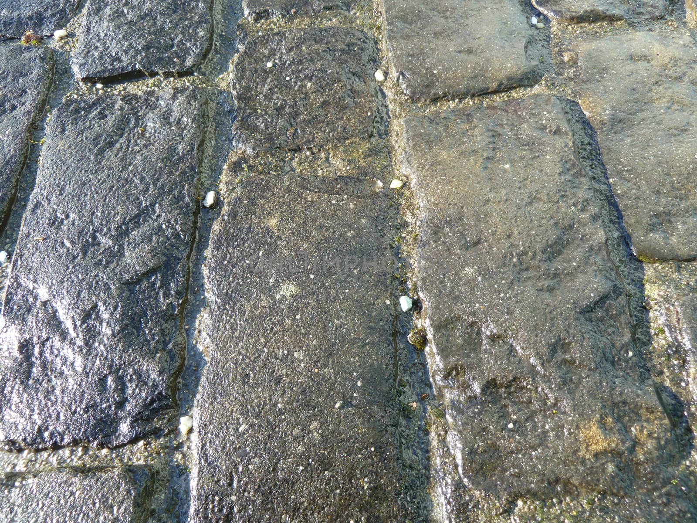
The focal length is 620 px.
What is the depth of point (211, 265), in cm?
34.9
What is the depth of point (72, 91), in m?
0.43
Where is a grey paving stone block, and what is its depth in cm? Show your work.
Location: (529, 310)
Opposite edges: (468, 110), (583, 489)
Size in pixels = √((583 − 468)² + (489 − 110)²) = 396 px
Real size ≈ 20.0 cm
Depth = focal length × real size / size in pixels = 620 × 20.0 / 396 = 31.3 cm
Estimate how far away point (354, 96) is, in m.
0.40
